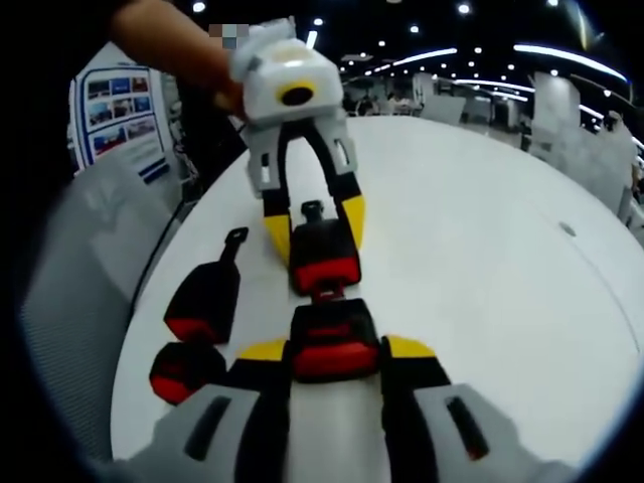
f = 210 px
**What's the 3D distance the spot at pixel (x=443, y=278) to the spot at pixel (x=492, y=160)?**
about 52.3 cm

**Is the spot at pixel (x=492, y=160) nearer the camera than the spot at pixel (x=443, y=278), or is it the reverse?**
the spot at pixel (x=443, y=278)

**Let me know whether the spot at pixel (x=304, y=124) is farther from the camera than 30 cm. Answer yes or no.**
no

**Kindly provide the distance between the spot at pixel (x=276, y=129) and the spot at pixel (x=346, y=423).**
about 20.9 cm

